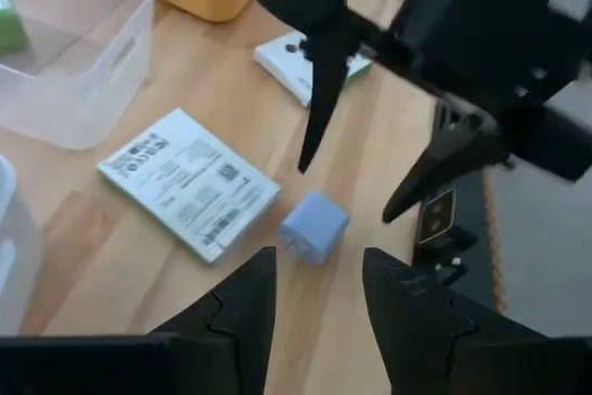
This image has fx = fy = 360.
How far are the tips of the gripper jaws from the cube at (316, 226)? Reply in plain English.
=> Straight-line range from the fingertips to the cube at (316, 226): 0.163 m.
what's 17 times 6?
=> 102
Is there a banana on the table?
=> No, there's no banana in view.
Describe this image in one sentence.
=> A wooden table seen from a wrist camera, with a light blue-purple cube between black gripper fingers, a second black gripper reaching in from above, flat white labelled boxes and some plastic containers.
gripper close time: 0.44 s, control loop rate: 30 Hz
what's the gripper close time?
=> 0.44 s
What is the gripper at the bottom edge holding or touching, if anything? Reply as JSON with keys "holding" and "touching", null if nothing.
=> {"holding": null, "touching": null}
